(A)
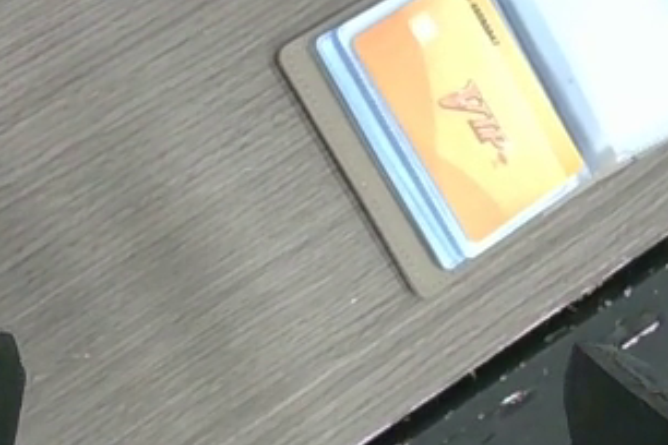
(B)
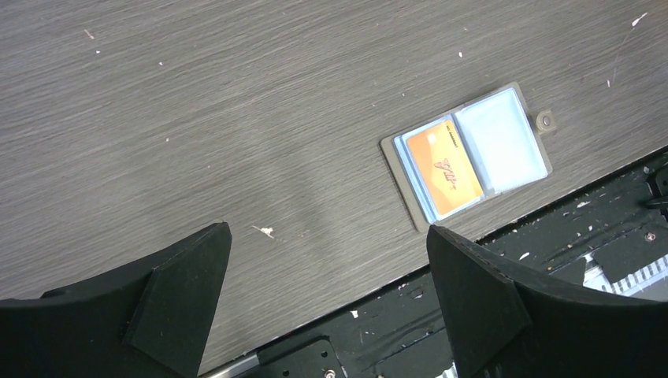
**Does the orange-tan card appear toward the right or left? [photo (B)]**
Right

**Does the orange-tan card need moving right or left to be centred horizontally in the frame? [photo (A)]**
Left

